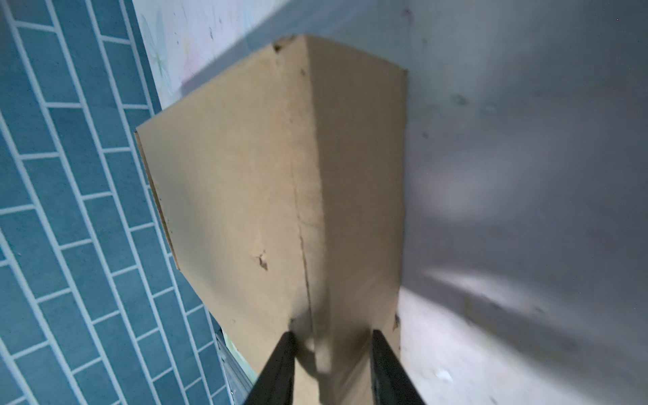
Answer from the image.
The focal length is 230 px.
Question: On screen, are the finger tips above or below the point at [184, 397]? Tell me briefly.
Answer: The finger tips appear above the point at [184, 397] in the 2D image.

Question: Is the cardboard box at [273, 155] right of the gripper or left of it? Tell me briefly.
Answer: Going by the photo, left.

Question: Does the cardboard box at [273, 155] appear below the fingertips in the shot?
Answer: No.

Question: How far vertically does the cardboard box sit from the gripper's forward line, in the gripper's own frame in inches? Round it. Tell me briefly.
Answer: Roughly 3 inches up.

